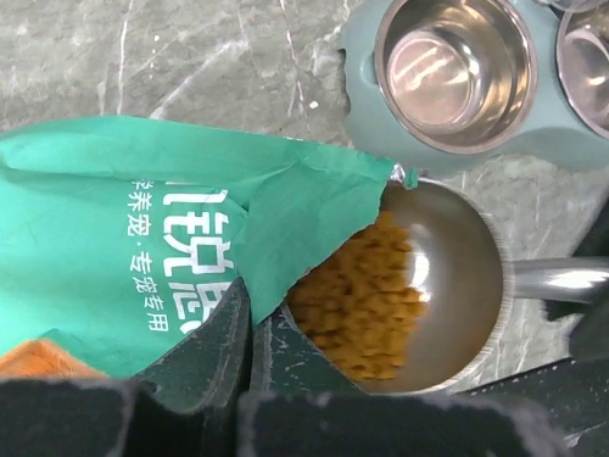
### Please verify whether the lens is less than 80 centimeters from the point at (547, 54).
Yep.

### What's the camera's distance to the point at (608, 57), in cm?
47.5 centimeters.

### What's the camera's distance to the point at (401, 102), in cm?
Maybe 42.3 centimeters.

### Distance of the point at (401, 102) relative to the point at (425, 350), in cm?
About 28.2 centimeters, straight-line.

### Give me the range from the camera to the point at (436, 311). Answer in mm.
Estimated at 182 millimeters.

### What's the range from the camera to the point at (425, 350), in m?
0.182 meters or so.

